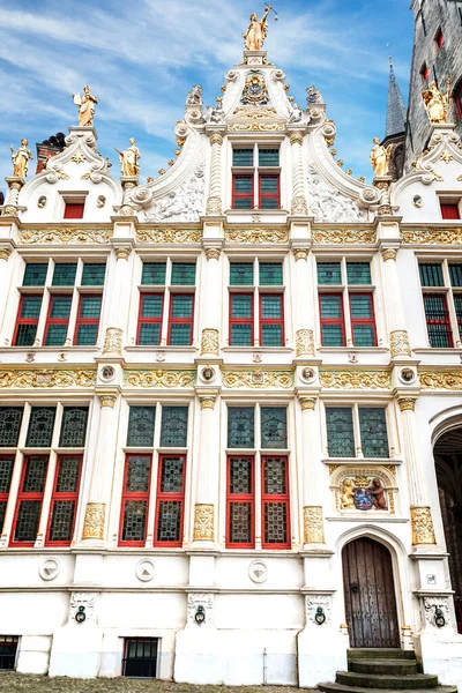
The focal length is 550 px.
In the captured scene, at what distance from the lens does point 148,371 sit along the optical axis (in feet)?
43.9

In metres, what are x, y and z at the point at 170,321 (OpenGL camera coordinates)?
(-1.58, 0.65, -14.21)

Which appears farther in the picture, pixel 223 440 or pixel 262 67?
pixel 262 67

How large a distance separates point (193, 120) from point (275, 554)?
12.5m

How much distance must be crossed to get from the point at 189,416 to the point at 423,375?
5.69m

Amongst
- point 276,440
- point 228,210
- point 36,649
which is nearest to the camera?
point 36,649

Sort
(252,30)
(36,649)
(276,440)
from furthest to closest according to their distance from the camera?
1. (252,30)
2. (276,440)
3. (36,649)

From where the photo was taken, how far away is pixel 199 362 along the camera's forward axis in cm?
1298

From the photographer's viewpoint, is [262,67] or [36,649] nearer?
[36,649]

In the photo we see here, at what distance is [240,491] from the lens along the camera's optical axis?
12.4 m

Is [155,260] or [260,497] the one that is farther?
[155,260]

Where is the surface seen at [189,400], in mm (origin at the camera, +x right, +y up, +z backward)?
(-980, -1283, -13062)

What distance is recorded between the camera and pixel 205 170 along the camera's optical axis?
16.0 m

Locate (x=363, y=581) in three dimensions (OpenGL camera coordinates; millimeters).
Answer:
(2831, -5031, -11703)

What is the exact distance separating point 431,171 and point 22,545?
1449cm

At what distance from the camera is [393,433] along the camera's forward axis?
41.7ft

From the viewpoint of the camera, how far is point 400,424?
1262 cm

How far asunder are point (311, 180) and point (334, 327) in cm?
461

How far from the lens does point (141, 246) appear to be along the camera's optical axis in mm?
14711

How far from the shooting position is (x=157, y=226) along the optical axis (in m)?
15.0

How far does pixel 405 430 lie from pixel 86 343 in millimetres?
8061

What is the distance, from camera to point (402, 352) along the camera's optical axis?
1316 centimetres

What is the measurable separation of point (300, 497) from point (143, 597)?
12.7ft
